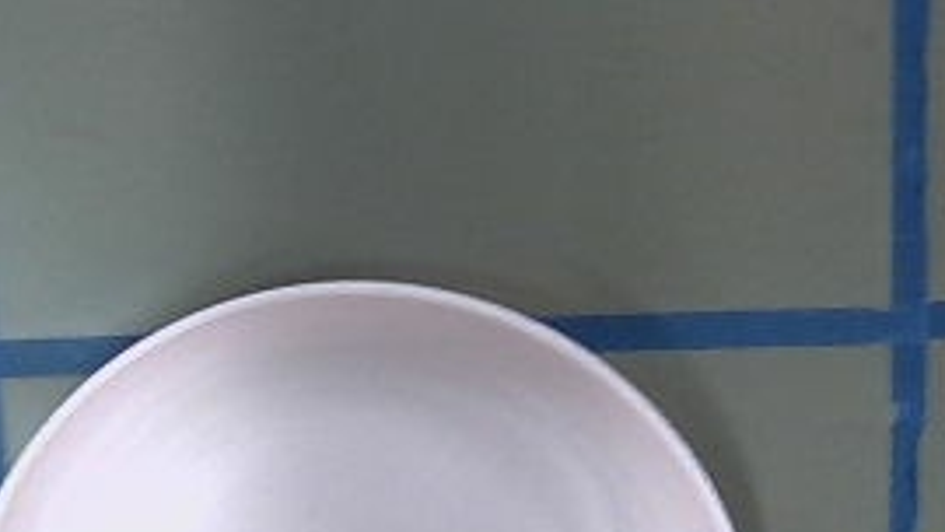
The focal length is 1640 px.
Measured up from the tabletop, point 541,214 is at 0.0 centimeters.
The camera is 41.9 centimeters above the tabletop.
